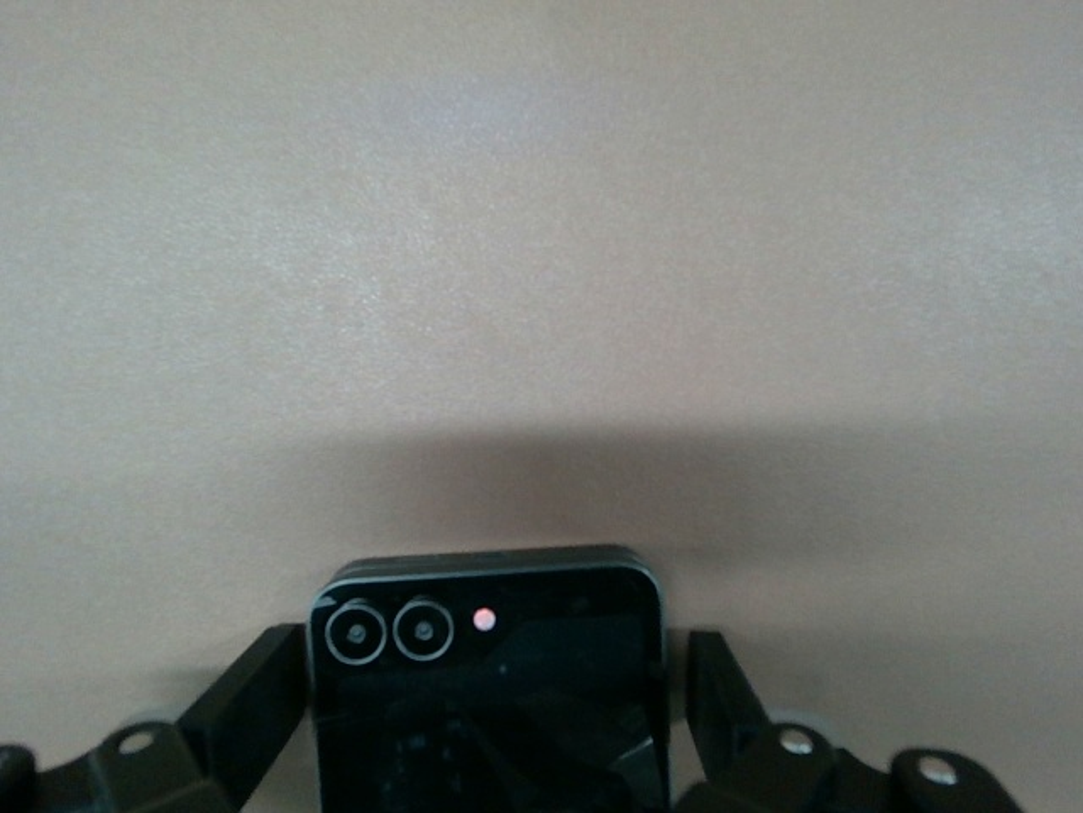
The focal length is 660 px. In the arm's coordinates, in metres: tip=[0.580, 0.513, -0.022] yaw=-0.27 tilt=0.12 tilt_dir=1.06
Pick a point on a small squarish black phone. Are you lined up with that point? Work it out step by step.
Small squarish black phone: at (493, 713)
Going straight down, the gripper lands at: (502, 647)
Error right in the image ≈ -0.002 m
Error up in the image ≈ -0.001 m
Image right, in the arm's axes = (cos(yaw), sin(yaw)) = (cos(-0.27), sin(-0.27)) = (0.964, -0.267)
Image up, in the arm's axes = (-sin(yaw), cos(yaw)) = (0.267, 0.964)
Move = error right · image right + error up · image up = -0.002 · (0.964, -0.267) + (-0.001) · (0.267, 0.964) = (-0.002, 0.000) m
Target = tip + move = (0.580, 0.513) + (-0.002, 0.000) = (0.578, 0.513) m
Distance to move = √((-0.002)² + 0.000²) = 0.002 m
Lined up (within 0.02 m)? 0.002 < 0.02, so yes
